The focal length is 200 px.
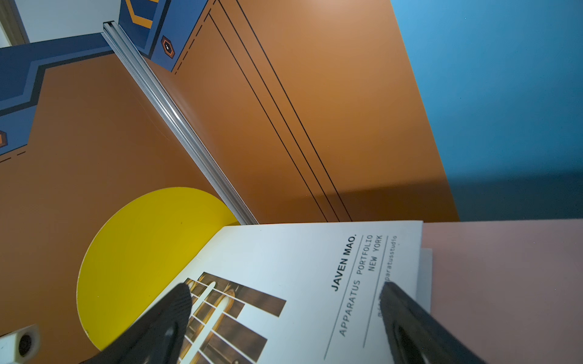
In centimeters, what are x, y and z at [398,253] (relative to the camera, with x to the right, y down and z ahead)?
(7.1, 4.4, 12.6)

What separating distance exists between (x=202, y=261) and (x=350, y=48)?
344 millimetres

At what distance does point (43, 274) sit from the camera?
0.44 meters

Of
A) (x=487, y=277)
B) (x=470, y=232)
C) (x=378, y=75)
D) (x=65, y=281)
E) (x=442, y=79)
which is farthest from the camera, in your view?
(x=65, y=281)

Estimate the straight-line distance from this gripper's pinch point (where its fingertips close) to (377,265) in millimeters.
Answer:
67

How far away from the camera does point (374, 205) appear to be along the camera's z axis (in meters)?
0.43

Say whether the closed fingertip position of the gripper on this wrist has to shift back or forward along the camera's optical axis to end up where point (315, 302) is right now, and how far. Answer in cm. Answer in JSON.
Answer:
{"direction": "forward", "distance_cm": 3.4}

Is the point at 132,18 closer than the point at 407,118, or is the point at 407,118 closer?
the point at 407,118

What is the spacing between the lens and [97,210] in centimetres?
51.0

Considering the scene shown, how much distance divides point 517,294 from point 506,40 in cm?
25.0

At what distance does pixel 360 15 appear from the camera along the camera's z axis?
0.27 meters

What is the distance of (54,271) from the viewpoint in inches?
17.69

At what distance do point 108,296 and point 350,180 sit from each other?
1.333 ft

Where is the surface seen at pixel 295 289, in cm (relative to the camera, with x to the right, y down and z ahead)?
(0.8, 7.5, 14.5)

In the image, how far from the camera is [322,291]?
13.2 cm

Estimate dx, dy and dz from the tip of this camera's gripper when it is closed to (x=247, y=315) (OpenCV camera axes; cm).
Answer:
(-2.6, 4.5, 5.6)

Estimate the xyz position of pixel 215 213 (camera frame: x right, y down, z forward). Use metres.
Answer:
(-0.107, 0.053, 0.318)

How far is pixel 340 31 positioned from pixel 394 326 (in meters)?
0.33

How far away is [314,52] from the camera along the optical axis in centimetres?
33.0

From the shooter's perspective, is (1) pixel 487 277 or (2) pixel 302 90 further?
(2) pixel 302 90

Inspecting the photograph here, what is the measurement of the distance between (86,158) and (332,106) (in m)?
0.60

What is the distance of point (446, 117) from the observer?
0.28 m

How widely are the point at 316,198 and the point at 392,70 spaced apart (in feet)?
1.02

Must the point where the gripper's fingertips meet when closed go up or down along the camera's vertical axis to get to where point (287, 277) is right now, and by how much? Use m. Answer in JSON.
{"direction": "down", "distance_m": 0.023}

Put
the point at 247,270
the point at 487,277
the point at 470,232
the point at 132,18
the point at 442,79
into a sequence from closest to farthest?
the point at 487,277 < the point at 470,232 < the point at 247,270 < the point at 442,79 < the point at 132,18

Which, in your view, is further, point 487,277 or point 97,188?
point 97,188

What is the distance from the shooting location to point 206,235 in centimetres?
30.2
